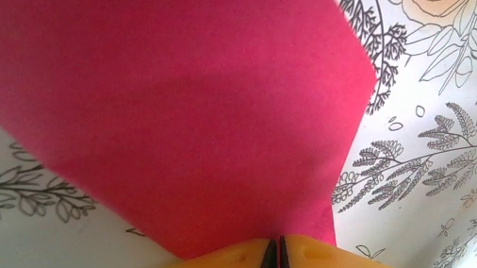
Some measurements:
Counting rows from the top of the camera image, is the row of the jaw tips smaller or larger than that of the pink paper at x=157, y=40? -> larger
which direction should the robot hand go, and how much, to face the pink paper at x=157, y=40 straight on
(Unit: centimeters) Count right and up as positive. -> [-1.9, 5.7]
